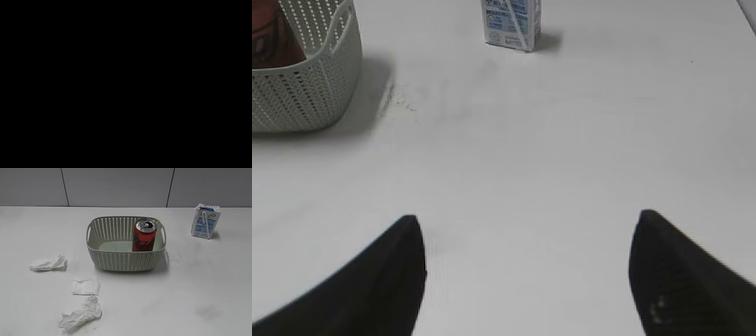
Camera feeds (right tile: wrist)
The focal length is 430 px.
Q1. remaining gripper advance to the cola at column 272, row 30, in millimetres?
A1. Looks like 296 mm.

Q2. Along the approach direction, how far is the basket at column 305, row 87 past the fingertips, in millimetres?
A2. Approximately 286 mm.

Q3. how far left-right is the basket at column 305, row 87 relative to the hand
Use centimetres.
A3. About 19.7 cm to the left, I think.

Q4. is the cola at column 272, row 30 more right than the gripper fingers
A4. nope

